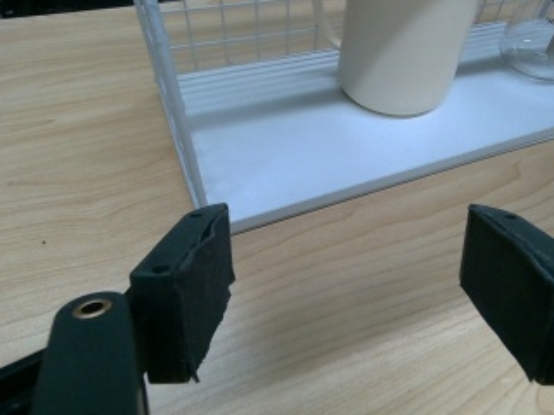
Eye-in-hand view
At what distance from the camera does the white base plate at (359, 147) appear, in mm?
around 243 mm
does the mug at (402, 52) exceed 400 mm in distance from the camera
no
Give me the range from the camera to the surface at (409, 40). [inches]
around 8.7 in
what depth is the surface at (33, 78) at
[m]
around 0.318 m
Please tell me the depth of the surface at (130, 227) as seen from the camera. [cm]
around 22.3 cm
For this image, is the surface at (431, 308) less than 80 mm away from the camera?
no
